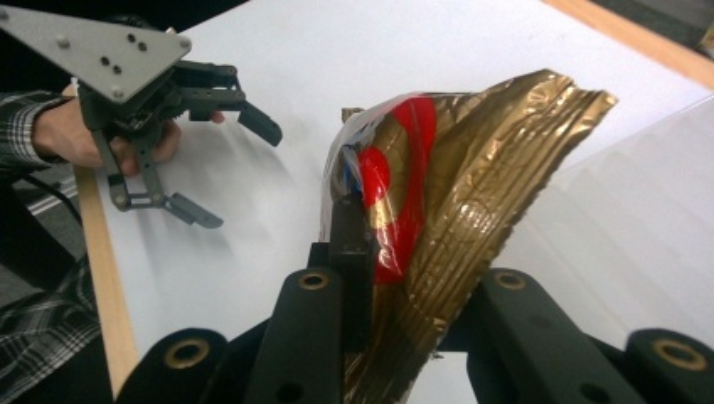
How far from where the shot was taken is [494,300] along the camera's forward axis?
6.8 centimetres

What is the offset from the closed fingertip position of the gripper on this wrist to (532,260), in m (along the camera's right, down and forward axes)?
(0.116, 0.035, 0.145)

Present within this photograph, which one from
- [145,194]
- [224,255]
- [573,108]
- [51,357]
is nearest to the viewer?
[573,108]

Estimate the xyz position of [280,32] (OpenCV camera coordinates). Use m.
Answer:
(-0.091, -0.203, 0.438)

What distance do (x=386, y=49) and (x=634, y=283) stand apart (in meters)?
0.308

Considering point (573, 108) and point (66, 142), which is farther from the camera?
point (66, 142)

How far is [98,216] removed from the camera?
334mm

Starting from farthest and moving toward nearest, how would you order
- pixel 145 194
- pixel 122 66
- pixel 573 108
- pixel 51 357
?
1. pixel 51 357
2. pixel 145 194
3. pixel 122 66
4. pixel 573 108

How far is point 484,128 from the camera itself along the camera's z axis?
7.1 cm

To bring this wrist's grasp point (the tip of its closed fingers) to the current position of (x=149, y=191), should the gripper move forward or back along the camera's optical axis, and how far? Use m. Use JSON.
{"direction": "forward", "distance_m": 0.141}

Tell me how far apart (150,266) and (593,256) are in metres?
0.338

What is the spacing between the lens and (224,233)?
30.7 centimetres

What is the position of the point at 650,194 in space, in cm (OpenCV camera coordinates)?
(22.1, -0.5, 27.3)

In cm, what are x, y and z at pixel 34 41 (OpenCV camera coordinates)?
(-17.5, -8.7, 19.9)

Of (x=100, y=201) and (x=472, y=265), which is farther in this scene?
(x=100, y=201)

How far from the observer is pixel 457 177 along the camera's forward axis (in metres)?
0.071

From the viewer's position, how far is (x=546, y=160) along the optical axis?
0.063 metres

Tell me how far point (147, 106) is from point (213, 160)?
9.6cm

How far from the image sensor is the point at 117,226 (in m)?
0.325

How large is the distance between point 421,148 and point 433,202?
1.4cm

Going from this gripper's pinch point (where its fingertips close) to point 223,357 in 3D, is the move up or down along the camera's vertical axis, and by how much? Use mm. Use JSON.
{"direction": "down", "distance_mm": 18}

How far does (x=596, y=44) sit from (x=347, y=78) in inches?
9.76

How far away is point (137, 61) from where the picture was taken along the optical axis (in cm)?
22.8

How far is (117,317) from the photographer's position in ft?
0.924

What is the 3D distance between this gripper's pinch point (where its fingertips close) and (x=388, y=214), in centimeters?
3.2

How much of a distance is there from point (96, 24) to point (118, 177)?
9.6 centimetres

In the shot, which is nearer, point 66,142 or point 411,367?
point 411,367
